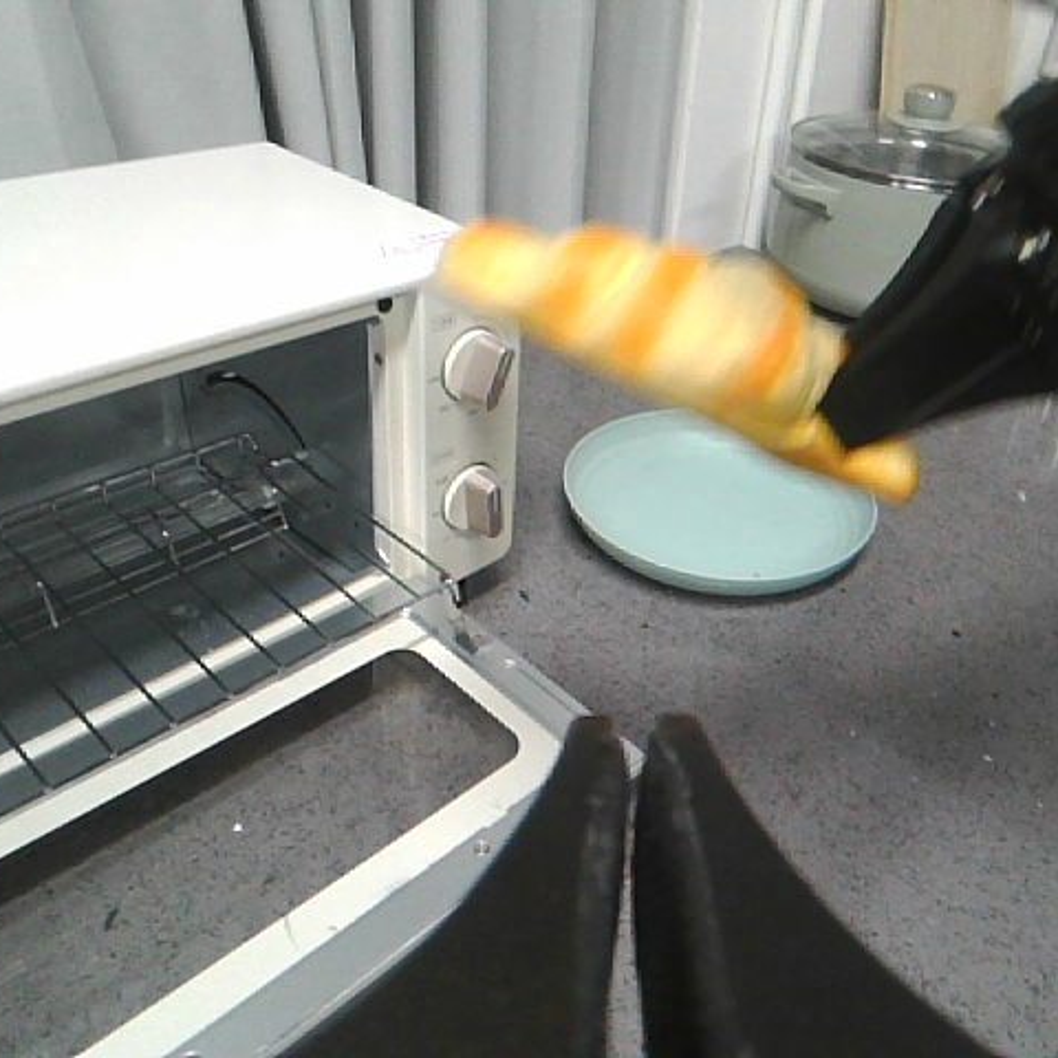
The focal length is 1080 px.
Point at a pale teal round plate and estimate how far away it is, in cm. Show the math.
Pixel: (668, 490)
Endpoints: (571, 451), (836, 570)
Size in pixels = √((836 - 571)² + (570 - 451)²) = 290 px
True size ≈ 18.5 cm
Depth = focal length · true size / size in pixels = 1080 · 18.5 / 290 = 68.9 cm
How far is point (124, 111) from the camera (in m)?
0.643
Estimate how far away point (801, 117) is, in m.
1.058
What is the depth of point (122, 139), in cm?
64.9
